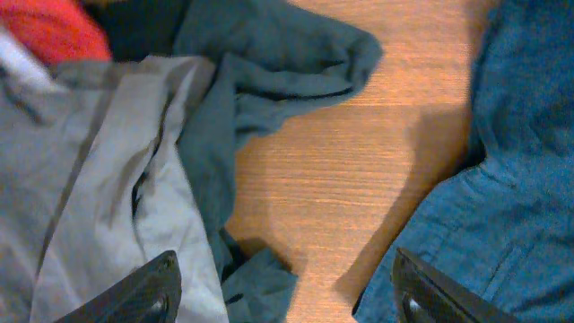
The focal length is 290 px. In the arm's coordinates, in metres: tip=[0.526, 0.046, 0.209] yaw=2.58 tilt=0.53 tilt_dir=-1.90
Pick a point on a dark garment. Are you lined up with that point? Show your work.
Dark garment: pixel (296, 58)
Where the gripper would land: (312, 205)
Error right in the picture ~ -0.016 m
Error up in the picture ~ 0.149 m
Picture right, in the arm's axes = (cos(yaw), sin(yaw)) = (cos(2.58), sin(2.58)) = (-0.846, 0.533)
Picture up, in the arm's axes = (-sin(yaw), cos(yaw)) = (-0.533, -0.846)
Move = error right * picture right + error up * picture up = -0.016 * (-0.846, 0.533) + 0.149 * (-0.533, -0.846) = (-0.066, -0.135) m
New position = tip + move = (0.526, 0.046) + (-0.066, -0.135) = (0.460, -0.089) m
Length of the move = sqrt((-0.066)**2 + (-0.135)**2) = 0.150 m
Lined up (within 0.02 m)? 0.150 >= 0.02, so no
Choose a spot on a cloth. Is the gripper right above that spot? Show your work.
Cloth: pixel (489, 230)
Where the gripper would land: (312, 205)
Error right in the picture ~ 0.173 m
Error up in the picture ~ -0.020 m
Picture right, in the arm's axes = (cos(yaw), sin(yaw)) = (cos(2.58), sin(2.58)) = (-0.846, 0.533)
Picture up, in the arm's axes = (-sin(yaw), cos(yaw)) = (-0.533, -0.846)
Move = error right * picture right + error up * picture up = 0.173 * (-0.846, 0.533) + (-0.020) * (-0.533, -0.846) = (-0.136, 0.109) m
New position = tip + move = (0.526, 0.046) + (-0.136, 0.109) = (0.390, 0.155) m
Length of the move = sqrt((-0.136)**2 + 0.109**2) = 0.174 m
Lined up (within 0.02 m)? 0.174 >= 0.02, so no
